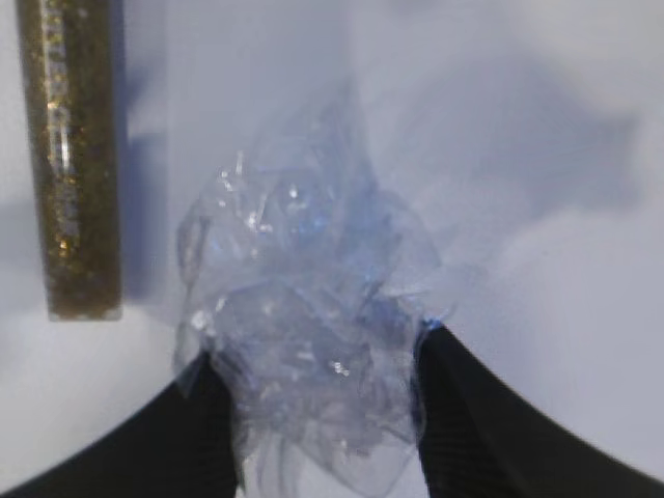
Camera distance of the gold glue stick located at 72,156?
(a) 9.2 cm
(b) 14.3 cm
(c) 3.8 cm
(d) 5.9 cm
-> (a) 9.2 cm
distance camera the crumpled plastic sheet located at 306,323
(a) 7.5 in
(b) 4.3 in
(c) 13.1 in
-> (b) 4.3 in
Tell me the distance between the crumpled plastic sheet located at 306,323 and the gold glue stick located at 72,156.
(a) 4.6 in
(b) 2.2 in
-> (b) 2.2 in
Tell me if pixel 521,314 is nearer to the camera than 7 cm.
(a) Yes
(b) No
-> (b) No
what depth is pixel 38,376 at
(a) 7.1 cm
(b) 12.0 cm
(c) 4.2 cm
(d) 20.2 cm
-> (b) 12.0 cm
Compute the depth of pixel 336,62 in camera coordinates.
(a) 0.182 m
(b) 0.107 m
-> (b) 0.107 m
